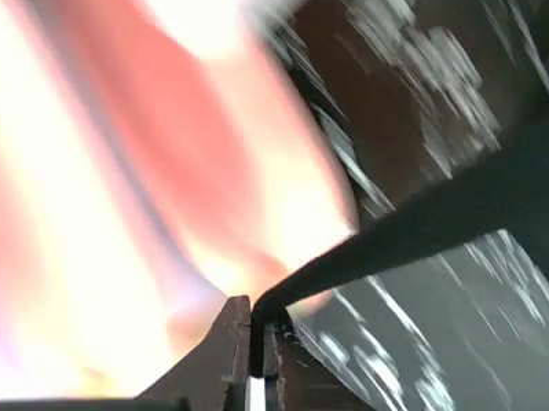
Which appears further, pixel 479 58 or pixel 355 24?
pixel 355 24

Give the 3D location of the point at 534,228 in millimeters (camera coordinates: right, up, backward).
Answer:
(155, -14, -319)

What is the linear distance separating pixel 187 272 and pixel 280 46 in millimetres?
214

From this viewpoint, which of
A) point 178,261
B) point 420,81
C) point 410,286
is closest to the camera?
point 420,81

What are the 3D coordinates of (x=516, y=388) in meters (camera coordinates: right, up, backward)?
(0.164, -0.124, -0.355)

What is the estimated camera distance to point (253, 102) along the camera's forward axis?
394mm

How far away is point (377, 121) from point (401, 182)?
1.72 inches

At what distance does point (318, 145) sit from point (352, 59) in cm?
6.1

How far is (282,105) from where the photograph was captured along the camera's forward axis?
1.247 ft

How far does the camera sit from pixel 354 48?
14.26 inches

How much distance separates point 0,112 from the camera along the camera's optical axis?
0.977 feet

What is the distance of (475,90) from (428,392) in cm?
22.5

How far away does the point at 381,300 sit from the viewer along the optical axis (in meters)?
0.405

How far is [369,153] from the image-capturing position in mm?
377

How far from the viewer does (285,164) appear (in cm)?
39.2

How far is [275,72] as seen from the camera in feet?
1.263

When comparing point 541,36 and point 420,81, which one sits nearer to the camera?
point 541,36

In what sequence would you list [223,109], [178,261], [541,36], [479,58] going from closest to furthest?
[541,36]
[479,58]
[223,109]
[178,261]

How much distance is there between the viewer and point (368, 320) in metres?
0.419

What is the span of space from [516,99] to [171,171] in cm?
27.9

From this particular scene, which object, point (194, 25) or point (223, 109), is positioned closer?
point (194, 25)

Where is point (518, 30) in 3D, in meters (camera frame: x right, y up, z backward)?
(0.132, 0.095, -0.298)

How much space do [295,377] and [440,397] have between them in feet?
1.154
